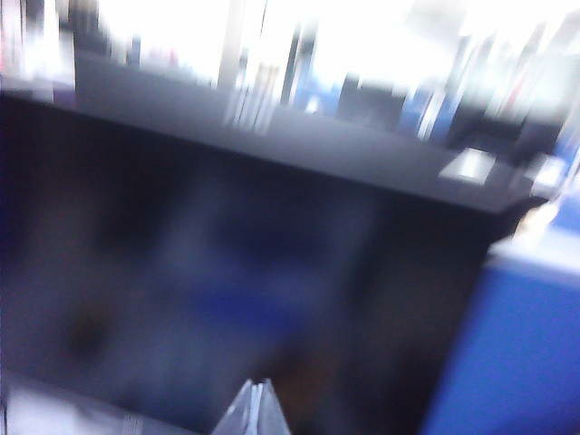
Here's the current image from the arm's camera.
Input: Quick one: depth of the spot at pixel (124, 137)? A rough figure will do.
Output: 36cm.
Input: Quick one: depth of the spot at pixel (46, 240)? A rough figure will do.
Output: 42cm.
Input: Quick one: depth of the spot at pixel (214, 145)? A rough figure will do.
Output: 35cm.
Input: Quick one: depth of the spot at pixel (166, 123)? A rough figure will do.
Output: 36cm.
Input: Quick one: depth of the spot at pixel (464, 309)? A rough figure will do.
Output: 37cm.
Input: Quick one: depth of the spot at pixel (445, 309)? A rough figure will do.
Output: 38cm.
